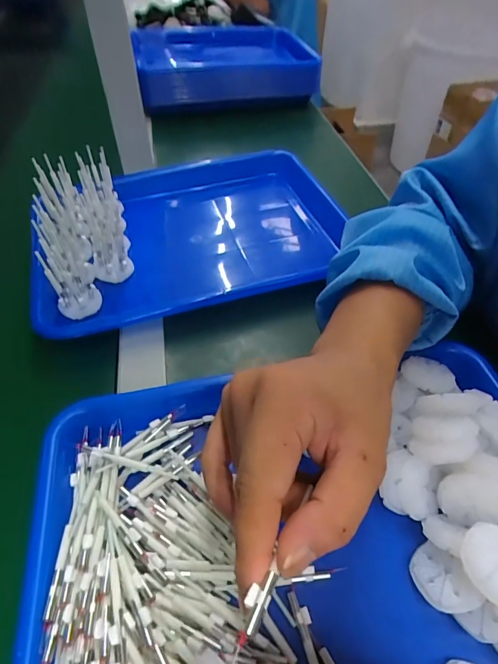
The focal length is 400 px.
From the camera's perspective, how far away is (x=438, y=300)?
282 millimetres

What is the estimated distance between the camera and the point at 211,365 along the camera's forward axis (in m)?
0.345

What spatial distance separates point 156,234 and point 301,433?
1.151ft

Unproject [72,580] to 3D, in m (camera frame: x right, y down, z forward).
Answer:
(-0.095, 0.134, 0.215)

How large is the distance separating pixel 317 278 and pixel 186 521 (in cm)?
25.0

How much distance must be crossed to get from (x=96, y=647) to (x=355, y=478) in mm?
154

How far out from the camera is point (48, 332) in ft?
1.076

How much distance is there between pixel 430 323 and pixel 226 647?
0.246 m

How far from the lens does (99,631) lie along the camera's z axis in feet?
0.655

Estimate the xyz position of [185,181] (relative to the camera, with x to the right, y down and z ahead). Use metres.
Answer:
(-0.082, -0.193, 0.512)

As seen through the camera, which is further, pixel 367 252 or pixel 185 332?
pixel 185 332

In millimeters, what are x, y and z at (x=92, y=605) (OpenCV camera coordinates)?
(-81, 142, 206)

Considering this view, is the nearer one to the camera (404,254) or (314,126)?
(404,254)

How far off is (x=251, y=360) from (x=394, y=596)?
19.5 centimetres

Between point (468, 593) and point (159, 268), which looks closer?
point (468, 593)

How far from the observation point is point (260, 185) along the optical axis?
53.6cm

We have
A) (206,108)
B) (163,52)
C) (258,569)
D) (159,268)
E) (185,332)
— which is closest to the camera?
(258,569)

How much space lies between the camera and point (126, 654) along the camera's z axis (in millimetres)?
199

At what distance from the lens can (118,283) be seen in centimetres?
40.1

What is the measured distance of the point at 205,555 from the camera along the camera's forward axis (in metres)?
0.235

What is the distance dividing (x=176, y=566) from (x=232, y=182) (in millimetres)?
450

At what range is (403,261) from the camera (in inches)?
10.85

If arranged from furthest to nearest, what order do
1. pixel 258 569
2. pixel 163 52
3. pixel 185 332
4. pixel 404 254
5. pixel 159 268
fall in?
pixel 163 52, pixel 159 268, pixel 185 332, pixel 404 254, pixel 258 569
